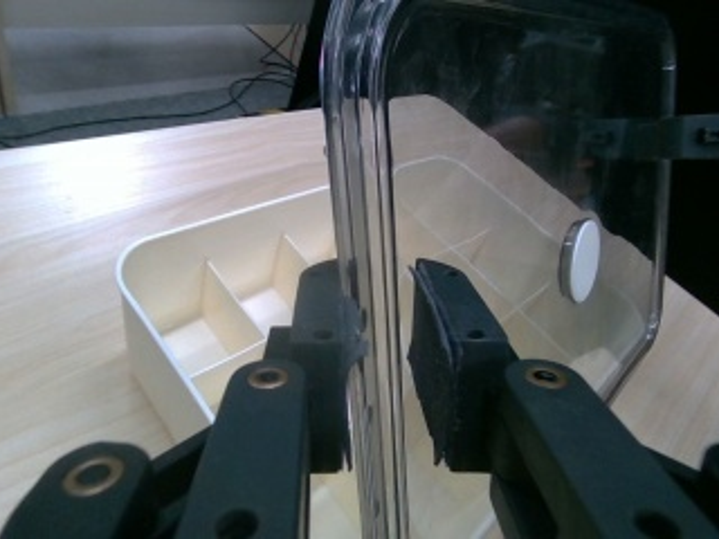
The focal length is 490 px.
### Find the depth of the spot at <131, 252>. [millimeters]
Roughly 229 mm

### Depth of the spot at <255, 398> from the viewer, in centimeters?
Roughly 6.6 cm

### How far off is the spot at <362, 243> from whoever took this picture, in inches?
Roughly 3.5 in

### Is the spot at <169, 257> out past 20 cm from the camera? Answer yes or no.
Yes

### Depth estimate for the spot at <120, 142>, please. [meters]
Roughly 0.399 m

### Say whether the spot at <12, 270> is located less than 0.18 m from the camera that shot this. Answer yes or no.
No

